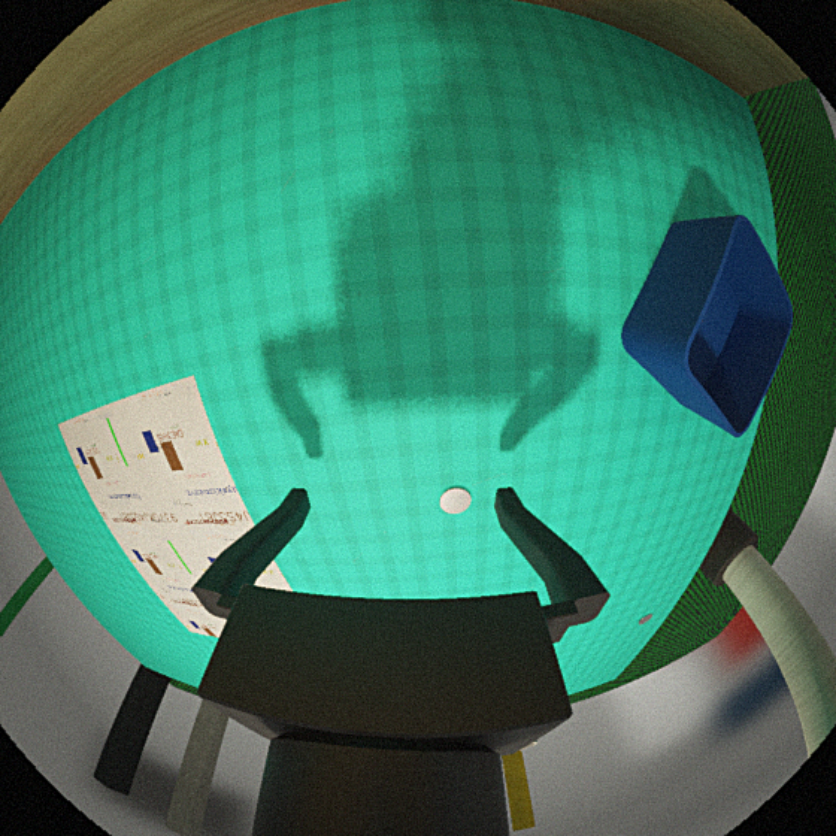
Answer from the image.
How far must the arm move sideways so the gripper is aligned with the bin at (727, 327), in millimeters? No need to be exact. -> 232 right
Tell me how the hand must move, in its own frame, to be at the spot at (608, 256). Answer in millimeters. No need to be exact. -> 113 right, then 128 up, then 34 forward
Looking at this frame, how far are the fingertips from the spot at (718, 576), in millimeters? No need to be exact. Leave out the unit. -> 429
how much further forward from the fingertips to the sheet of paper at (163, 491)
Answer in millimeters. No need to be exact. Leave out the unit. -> 24
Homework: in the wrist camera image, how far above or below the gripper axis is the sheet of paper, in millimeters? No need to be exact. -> 27 down
